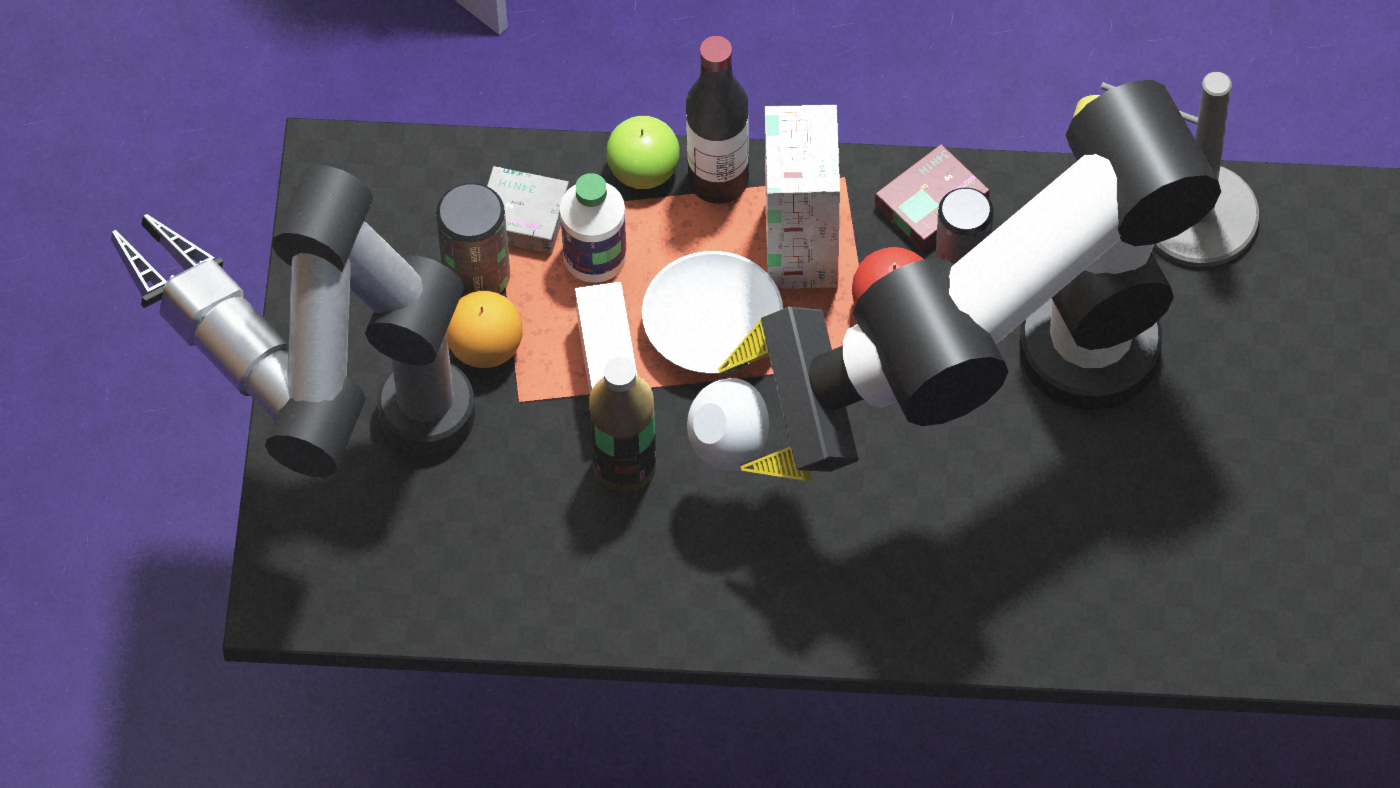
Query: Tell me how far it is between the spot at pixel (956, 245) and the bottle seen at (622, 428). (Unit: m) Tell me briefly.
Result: ~0.38 metres
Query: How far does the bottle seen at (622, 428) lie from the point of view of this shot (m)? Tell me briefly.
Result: 4.85 metres or so.
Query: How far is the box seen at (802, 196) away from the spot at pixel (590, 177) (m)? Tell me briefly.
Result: About 0.21 metres apart.
